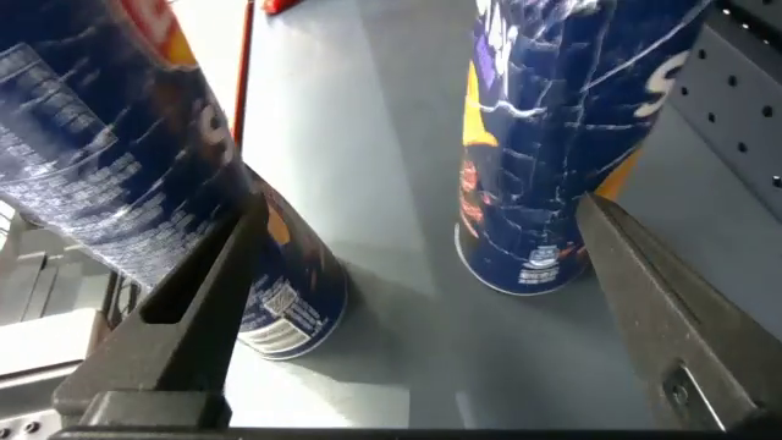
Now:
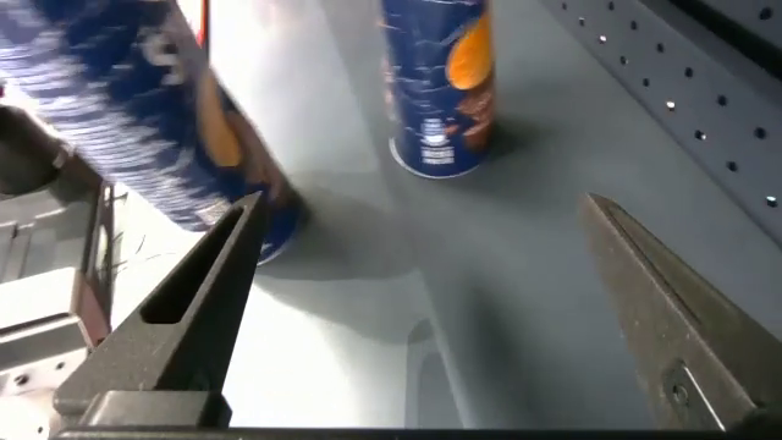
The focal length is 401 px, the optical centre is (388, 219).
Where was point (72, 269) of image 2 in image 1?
[93, 310]
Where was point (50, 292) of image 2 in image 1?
[71, 334]
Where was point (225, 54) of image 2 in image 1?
[262, 102]
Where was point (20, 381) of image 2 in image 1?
[31, 429]
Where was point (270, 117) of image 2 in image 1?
[305, 186]
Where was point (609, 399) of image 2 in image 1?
out of view
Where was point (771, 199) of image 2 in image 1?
out of view
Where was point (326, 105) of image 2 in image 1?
[369, 176]
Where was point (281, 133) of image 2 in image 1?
[316, 207]
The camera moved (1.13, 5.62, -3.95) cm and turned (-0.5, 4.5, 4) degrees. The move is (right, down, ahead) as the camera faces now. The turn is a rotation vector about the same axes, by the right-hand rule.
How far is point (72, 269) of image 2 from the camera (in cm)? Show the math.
Same point in image 1: (93, 310)
Lens distortion: small
With the camera's turn undone = (93, 310) rotated by (0.5, -4.5, -4) degrees = (50, 335)
Parallax in y = 335 - 269 = 66 px
Pixels from centre = 335 - 219 = 116 px
Depth = (focal length * move down - pixels from centre * move ahead) / parallax = (401 * 5.62 - 116 * (-3.95)) / 66 = (2253.62 - (-458.2)) / 66 = 2711.82 / 66 = 41.1 cm
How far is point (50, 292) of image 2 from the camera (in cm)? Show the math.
Same point in image 1: (71, 334)
Lens distortion: small
With the camera's turn undone = (71, 334) rotated by (0.5, -4.5, -4) degrees = (27, 362)
Parallax in y = 362 - 292 = 70 px
Pixels from centre = 362 - 219 = 143 px
Depth = (focal length * move down - pixels from centre * move ahead) / parallax = (401 * 5.62 - 143 * (-3.95)) / 70 = (2253.62 - (-564.85)) / 70 = 2818.47 / 70 = 40.3 cm
